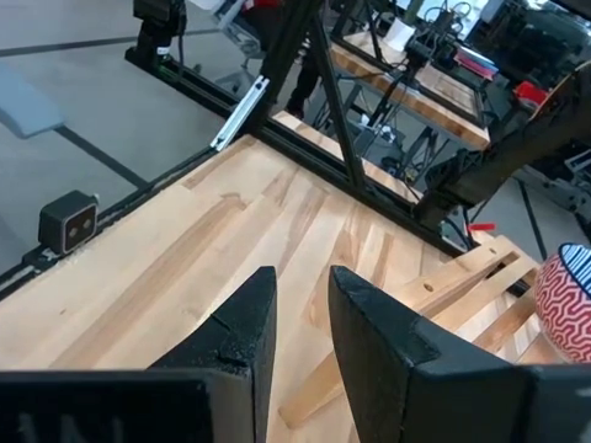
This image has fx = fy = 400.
Query: How far away does the spot at (x=139, y=96) sit from the point where this was shot? Report lengths in metres. Digits only.
Result: 2.36
Query: Guess how far the spot at (x=26, y=336) is from the lens. Report lengths in metres. Digits only.
Result: 0.31
Query: Where along the depth axis is the spot at (x=65, y=300), counting from the camera? Report lengths in metres. Digits only.
Result: 0.35
Query: farther from camera: the spot at (x=64, y=106) than the spot at (x=256, y=282)? Answer yes or no.
Result: Yes
Query: Camera-to-spot at (x=557, y=172) range? Report lengths in metres. Digits only.
Result: 4.46
Query: At what distance from the camera does the spot at (x=148, y=96) appear? Report lengths in metres. Digits only.
Result: 2.40
Query: What's the spatial distance between the spot at (x=139, y=96) and the spot at (x=26, y=336)? Report lengths in metres. Digits only.
Result: 2.33
